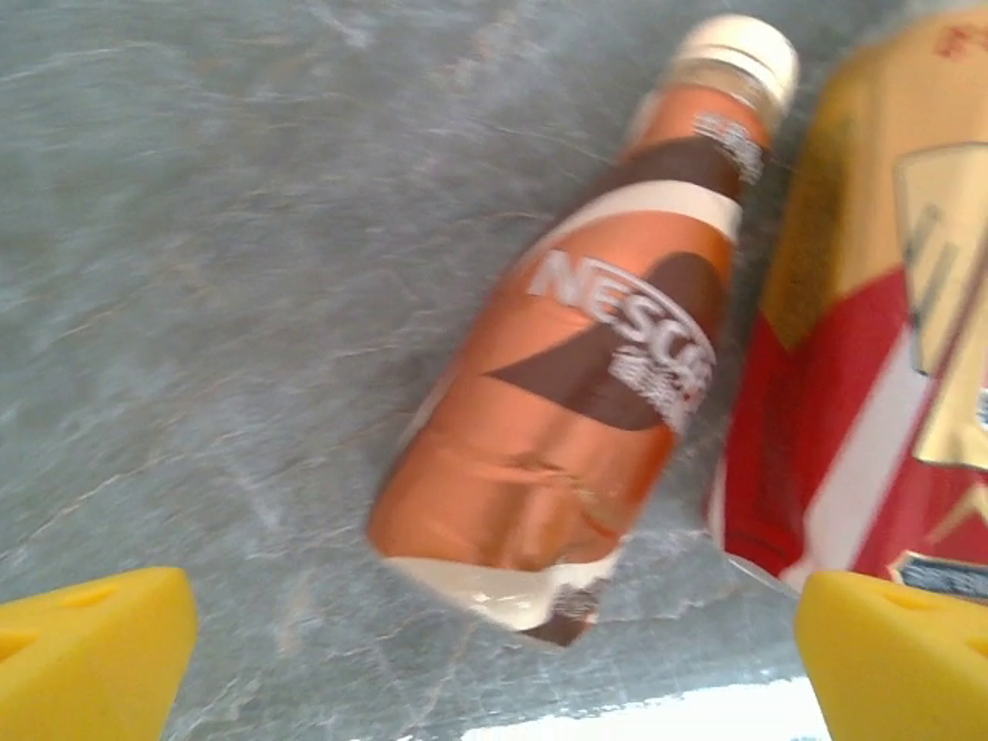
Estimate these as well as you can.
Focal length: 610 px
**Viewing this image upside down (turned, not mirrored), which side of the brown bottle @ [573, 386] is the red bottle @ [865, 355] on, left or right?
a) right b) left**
b)

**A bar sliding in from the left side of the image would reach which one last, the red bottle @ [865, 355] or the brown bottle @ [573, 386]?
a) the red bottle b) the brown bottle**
a)

